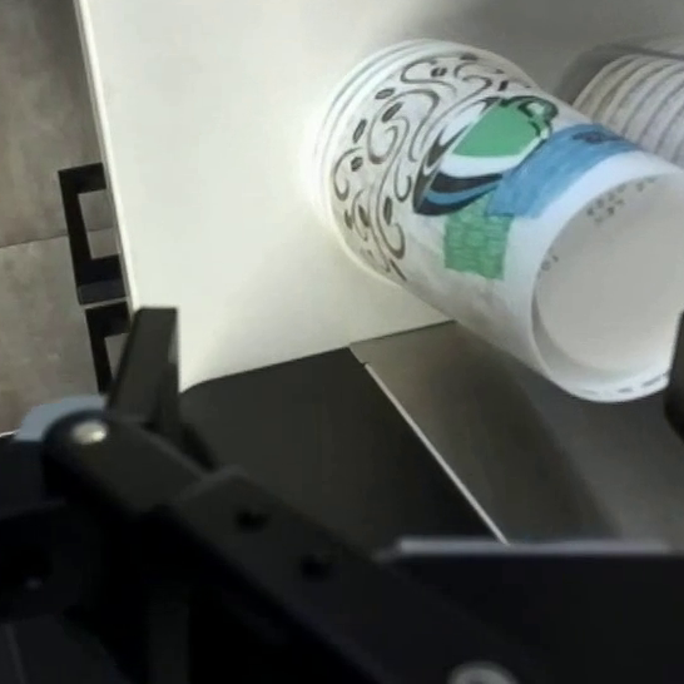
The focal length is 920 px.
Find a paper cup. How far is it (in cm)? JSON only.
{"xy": [556, 237], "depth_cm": 21.7}
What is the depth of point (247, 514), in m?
0.092
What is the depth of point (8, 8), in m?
1.115
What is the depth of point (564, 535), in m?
0.263
